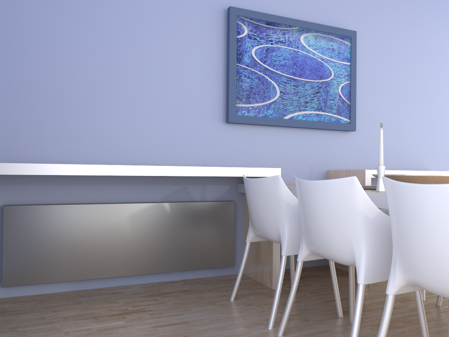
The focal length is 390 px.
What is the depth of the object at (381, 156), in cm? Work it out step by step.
Opposite edges: (381, 121), (380, 191)
Actual size ≈ 34.6 cm
Apparent size = √((381 - 380)² + (191 - 121)²) = 70 px
Depth = focal length · actual size / apparent size = 390 · 34.6 / 70 = 192.8 cm
